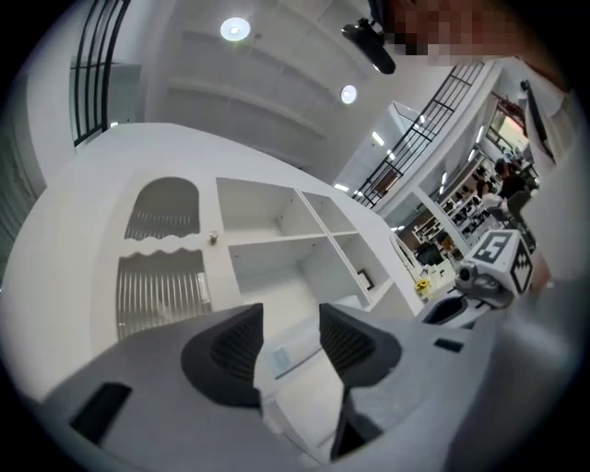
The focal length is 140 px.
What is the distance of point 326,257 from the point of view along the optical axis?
56.9 cm

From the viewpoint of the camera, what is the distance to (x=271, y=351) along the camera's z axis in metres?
0.217

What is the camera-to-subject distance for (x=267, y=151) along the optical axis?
469.2 cm

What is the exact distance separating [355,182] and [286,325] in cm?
729.5

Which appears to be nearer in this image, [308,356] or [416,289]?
[308,356]

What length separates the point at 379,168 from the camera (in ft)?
13.454

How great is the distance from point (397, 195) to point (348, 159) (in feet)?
8.365

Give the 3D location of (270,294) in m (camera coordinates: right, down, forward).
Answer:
(-0.103, 0.242, 0.545)

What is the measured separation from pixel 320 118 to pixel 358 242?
5.600 metres

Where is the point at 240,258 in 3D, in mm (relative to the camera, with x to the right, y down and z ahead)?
(-165, 67, 395)

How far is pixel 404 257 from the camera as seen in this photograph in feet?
5.120

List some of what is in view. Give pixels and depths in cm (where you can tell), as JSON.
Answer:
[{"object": "door", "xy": [161, 289]}, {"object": "small knob", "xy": [212, 238], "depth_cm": 29.4}]

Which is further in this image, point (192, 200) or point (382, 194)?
point (382, 194)

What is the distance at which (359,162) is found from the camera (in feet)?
17.706

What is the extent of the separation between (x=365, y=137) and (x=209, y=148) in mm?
5619

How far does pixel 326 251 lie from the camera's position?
569mm

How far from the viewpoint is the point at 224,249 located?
0.303 metres

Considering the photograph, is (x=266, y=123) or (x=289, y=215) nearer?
(x=289, y=215)
